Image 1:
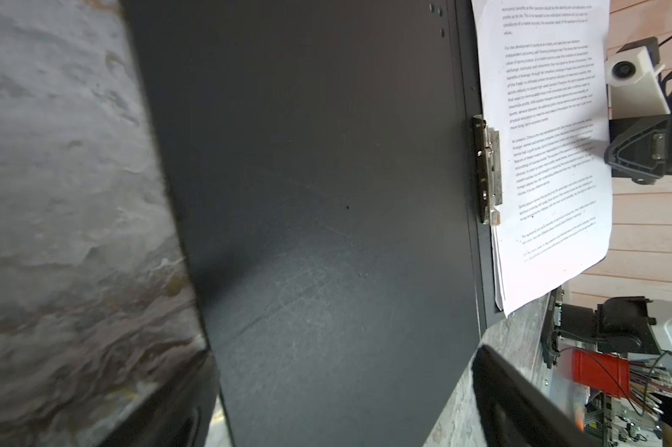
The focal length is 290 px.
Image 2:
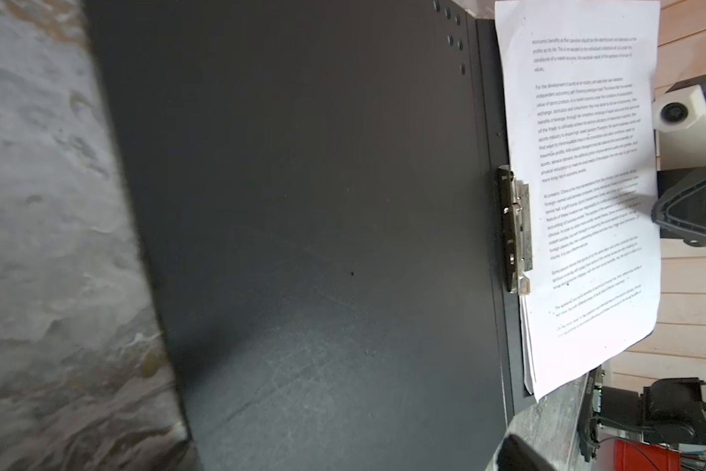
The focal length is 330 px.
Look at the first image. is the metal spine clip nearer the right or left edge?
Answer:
right
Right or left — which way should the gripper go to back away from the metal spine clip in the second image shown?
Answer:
left
